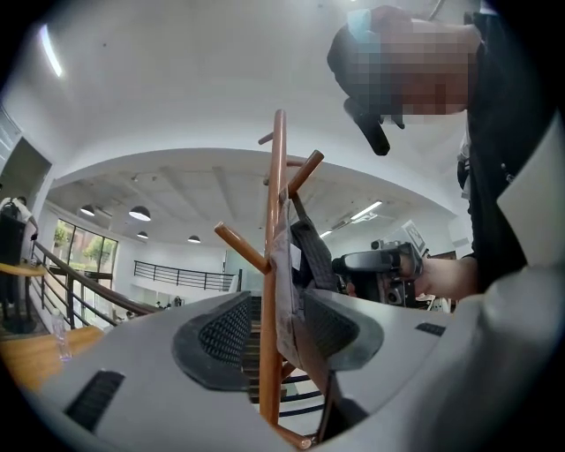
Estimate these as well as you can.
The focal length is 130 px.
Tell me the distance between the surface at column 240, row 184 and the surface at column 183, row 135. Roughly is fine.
2660 millimeters.

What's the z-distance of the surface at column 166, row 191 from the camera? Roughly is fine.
3316 millimeters.

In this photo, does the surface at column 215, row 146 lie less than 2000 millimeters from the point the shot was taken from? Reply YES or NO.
YES.

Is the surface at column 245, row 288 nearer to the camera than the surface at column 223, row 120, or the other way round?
The surface at column 223, row 120.

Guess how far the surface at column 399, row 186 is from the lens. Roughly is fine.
1122 millimeters.

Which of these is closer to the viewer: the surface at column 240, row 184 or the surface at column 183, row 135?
The surface at column 183, row 135.

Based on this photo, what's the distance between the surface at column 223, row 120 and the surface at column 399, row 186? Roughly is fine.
1840 millimeters.

